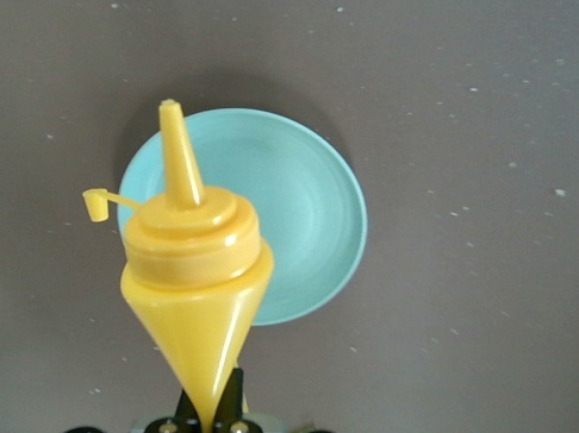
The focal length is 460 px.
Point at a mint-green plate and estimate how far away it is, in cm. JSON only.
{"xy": [262, 155], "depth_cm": 35.2}
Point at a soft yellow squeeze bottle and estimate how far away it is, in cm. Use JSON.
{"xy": [199, 256], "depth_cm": 11.6}
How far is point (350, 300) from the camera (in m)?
0.425
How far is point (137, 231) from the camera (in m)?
0.125
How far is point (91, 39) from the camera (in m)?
0.328
